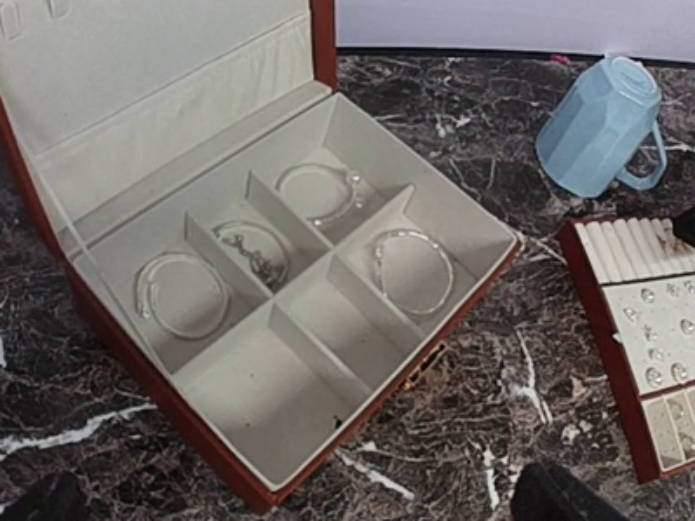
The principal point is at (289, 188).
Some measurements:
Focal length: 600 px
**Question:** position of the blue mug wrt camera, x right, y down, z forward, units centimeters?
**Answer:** (25.1, -5.7, 43.0)

